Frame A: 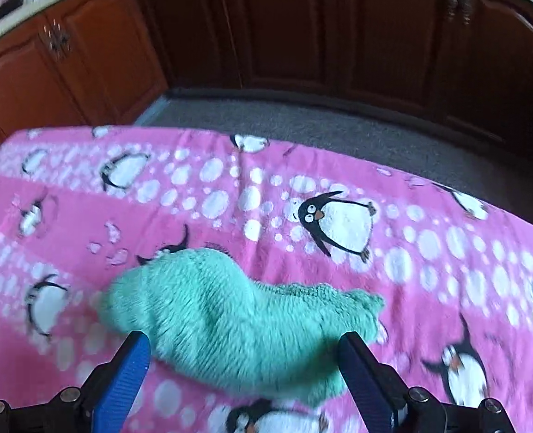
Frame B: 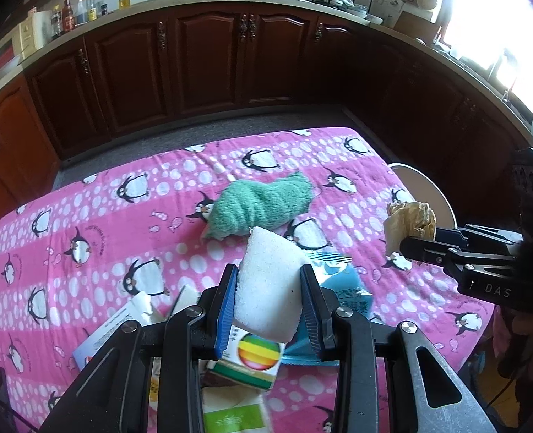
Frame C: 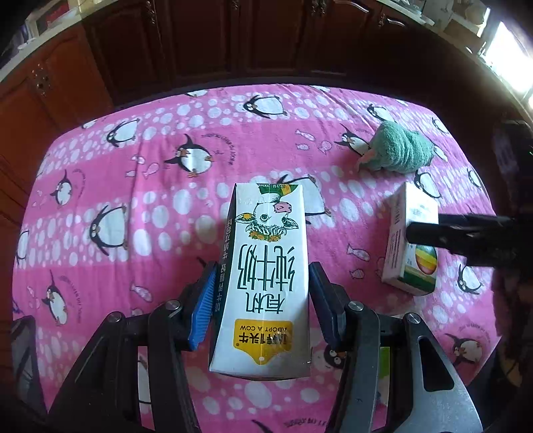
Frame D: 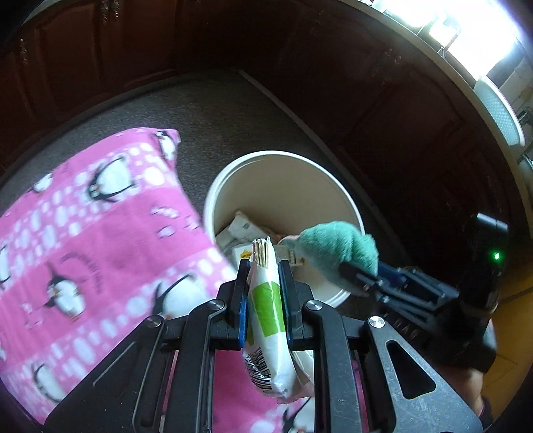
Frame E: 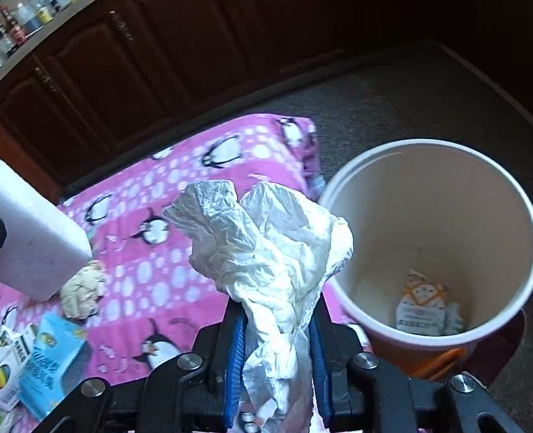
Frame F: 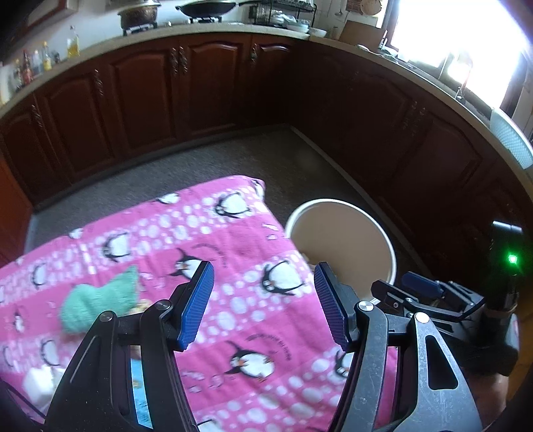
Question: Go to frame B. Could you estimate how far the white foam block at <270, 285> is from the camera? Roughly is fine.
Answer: approx. 0.11 metres

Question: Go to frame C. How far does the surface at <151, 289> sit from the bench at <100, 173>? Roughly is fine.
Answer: approx. 0.16 metres

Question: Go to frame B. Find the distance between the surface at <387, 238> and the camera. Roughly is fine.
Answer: approx. 0.18 metres

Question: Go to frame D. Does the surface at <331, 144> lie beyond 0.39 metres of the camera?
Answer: yes

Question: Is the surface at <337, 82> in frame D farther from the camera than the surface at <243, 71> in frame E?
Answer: no

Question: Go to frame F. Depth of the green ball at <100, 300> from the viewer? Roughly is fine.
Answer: approx. 0.16 metres

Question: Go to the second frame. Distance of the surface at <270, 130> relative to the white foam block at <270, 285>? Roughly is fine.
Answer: approx. 1.27 metres

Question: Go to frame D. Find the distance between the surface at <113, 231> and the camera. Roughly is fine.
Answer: approx. 0.13 metres

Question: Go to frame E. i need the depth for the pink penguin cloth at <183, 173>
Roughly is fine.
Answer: approx. 0.37 metres

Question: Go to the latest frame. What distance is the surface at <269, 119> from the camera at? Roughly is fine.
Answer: approx. 1.37 metres

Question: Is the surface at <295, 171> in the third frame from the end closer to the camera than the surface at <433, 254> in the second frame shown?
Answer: no

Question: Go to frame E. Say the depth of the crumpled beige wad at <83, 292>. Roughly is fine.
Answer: approx. 0.28 metres

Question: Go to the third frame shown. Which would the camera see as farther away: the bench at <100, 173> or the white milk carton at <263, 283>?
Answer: the bench

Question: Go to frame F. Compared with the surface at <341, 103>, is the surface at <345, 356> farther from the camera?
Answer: no

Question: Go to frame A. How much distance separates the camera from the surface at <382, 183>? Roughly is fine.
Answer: approx. 0.20 metres

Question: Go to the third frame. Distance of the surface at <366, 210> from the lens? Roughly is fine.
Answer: approx. 0.19 metres

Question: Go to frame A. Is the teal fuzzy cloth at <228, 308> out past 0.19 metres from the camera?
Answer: no

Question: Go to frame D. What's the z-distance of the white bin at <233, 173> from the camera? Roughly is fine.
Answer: approx. 0.29 metres

